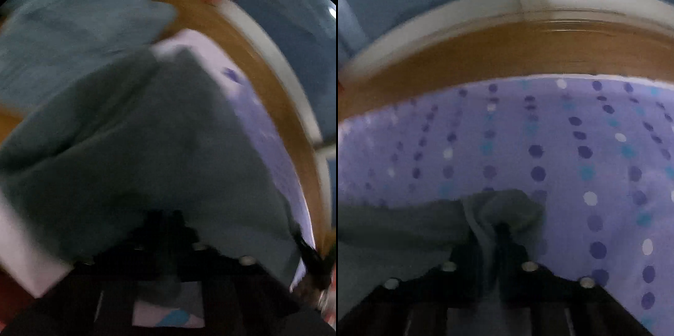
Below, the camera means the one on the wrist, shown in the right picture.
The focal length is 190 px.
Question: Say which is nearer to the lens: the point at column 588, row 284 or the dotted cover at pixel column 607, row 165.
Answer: the point at column 588, row 284

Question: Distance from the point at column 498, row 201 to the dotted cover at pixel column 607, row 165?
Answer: 10.3 cm

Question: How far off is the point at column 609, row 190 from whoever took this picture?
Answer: 14.6 cm

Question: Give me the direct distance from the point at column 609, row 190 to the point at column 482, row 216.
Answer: 10.9 cm

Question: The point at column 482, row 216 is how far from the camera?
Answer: 13.1 cm

